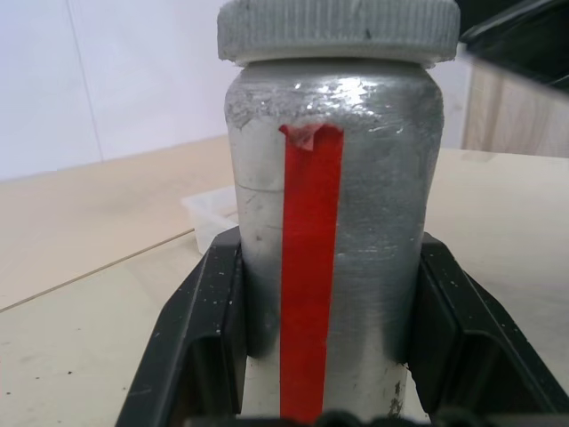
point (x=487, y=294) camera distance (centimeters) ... 6.7
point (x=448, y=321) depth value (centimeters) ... 6.1
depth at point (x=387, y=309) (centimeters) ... 6.9
